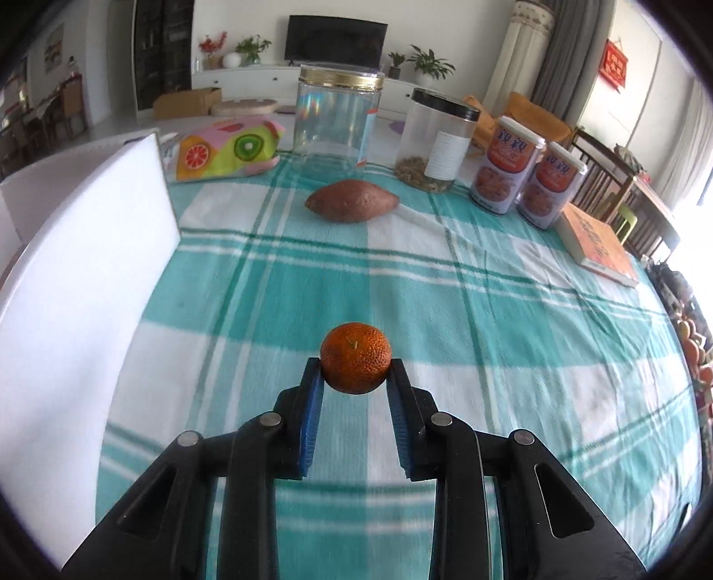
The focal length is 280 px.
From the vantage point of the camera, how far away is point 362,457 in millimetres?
126

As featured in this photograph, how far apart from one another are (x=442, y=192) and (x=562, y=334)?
0.708 ft

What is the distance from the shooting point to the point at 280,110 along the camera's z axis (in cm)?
192.2

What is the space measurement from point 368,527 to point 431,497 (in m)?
0.04

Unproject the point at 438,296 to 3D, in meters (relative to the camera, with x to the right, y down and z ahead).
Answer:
(0.064, 0.005, 0.207)

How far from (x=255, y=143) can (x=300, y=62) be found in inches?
98.77

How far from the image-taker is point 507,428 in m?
0.14

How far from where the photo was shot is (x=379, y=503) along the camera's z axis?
0.364 feet

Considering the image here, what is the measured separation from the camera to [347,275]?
8.03 inches

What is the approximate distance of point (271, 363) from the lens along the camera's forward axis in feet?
0.50

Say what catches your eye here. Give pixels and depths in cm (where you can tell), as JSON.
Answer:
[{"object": "tabletop", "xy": [490, 312], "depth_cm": 20.7}, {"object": "white box", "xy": [88, 267]}, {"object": "small mandarin", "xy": [356, 364], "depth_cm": 10.1}, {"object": "sweet potato", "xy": [351, 201], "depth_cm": 21.6}]

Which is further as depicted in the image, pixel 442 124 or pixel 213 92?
pixel 213 92

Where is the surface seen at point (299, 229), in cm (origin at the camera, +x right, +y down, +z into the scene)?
(-4.8, -5.1, 22.8)

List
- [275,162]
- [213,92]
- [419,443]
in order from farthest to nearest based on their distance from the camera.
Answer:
[213,92] > [275,162] > [419,443]

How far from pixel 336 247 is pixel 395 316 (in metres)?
0.07

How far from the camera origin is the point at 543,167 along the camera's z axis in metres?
0.28

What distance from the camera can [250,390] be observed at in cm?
13.9

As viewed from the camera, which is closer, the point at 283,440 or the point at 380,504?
the point at 283,440
